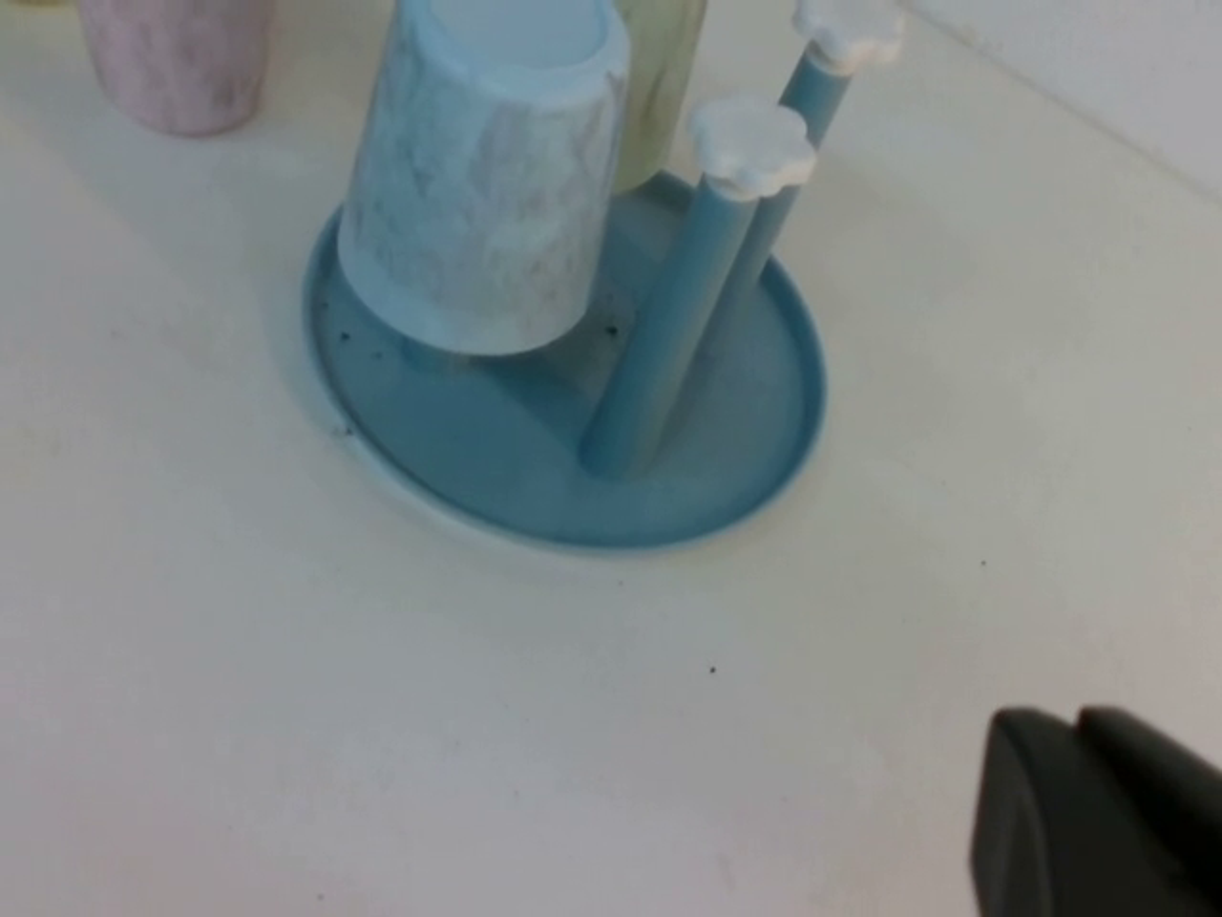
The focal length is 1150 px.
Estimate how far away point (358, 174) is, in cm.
31.8
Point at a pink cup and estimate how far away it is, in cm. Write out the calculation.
Location: (180, 65)
Edges: (96, 67), (264, 67)
Size in pixels = 264 - 96 = 168 px
Physical size ~ 5.7 cm
Depth = focal length * physical size / size in pixels = 1150 * 5.7 / 168 = 39.0 cm
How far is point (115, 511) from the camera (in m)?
0.341
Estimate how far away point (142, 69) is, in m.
0.401
